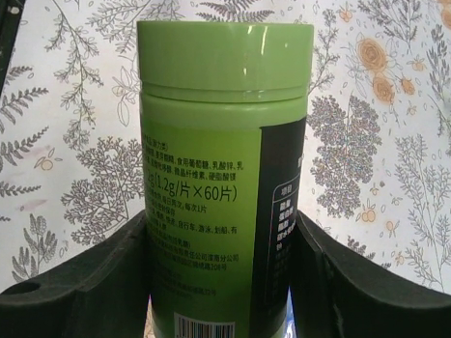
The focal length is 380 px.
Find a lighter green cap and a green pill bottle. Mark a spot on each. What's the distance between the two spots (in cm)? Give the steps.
Lighter green cap: pixel (191, 61), depth ≈ 8.8 cm
Green pill bottle: pixel (226, 85), depth ≈ 8.9 cm
Gap across the image ≈ 1.0 cm
Depth gap = 8.9 − 8.8 = 0.1 cm
Distance = √(gap across the image² + depth gap²) = √(1.0² + 0.1²) = 1.0 cm
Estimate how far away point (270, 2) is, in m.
0.376
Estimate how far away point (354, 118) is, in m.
0.382
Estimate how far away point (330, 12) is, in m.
0.405
